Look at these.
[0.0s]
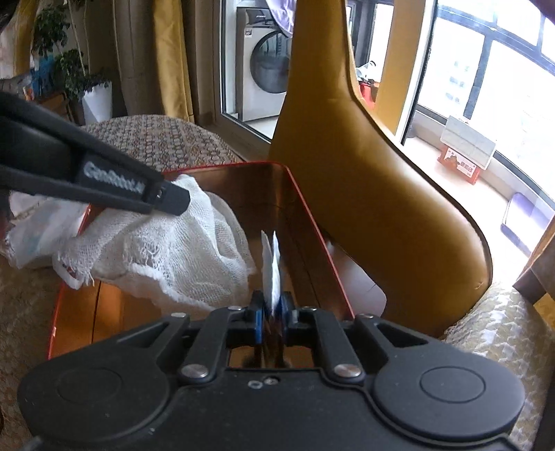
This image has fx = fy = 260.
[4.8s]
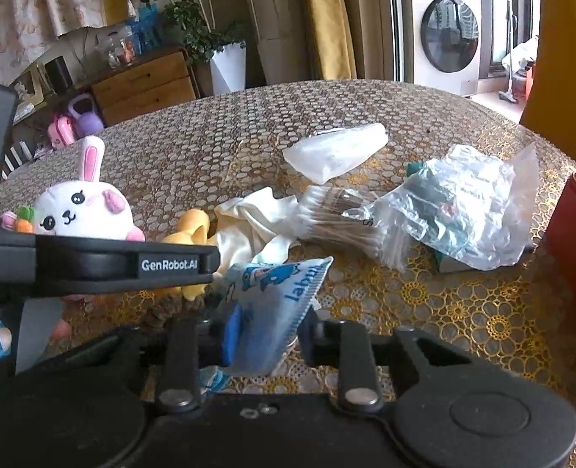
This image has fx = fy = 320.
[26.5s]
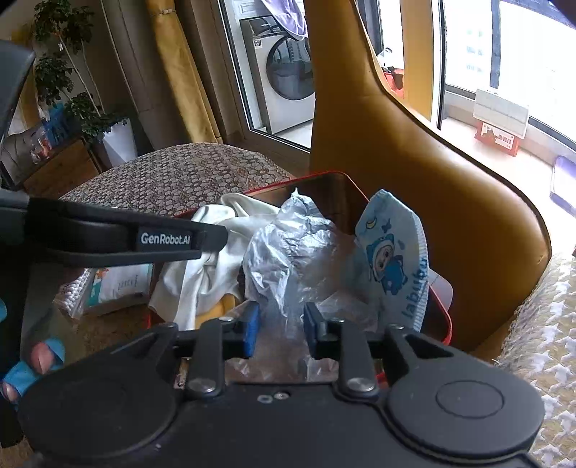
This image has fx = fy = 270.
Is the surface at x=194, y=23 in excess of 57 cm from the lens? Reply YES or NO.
YES
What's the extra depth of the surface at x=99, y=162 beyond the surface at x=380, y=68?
91.7 cm, approximately.
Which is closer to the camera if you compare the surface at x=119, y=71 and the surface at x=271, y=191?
Looks like the surface at x=271, y=191.
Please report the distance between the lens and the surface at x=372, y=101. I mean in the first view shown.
Approximately 175.4 cm.
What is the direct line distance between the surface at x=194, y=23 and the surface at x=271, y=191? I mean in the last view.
Estimated: 144.2 cm.
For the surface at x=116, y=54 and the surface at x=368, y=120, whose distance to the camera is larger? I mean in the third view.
The surface at x=116, y=54 is further away.
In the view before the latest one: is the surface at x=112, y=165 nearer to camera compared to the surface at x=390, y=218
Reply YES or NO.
NO
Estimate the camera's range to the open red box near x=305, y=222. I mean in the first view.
Around 19.1 cm.
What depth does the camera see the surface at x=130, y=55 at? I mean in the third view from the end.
Maybe 109.7 cm.
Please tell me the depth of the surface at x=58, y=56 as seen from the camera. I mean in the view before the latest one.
124.8 cm or so.
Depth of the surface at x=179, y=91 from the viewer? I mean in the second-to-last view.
Maybe 144.0 cm.
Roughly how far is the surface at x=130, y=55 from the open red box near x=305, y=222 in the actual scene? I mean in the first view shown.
Estimated: 167.5 cm.
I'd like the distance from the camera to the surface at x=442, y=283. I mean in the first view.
It's about 36.6 cm away.
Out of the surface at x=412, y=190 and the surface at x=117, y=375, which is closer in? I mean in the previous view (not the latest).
The closer one is the surface at x=117, y=375.
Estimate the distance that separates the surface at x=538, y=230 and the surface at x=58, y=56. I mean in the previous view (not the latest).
The distance is about 213.2 cm.
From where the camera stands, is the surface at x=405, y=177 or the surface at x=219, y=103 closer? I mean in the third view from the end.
The surface at x=405, y=177, by the look of it.
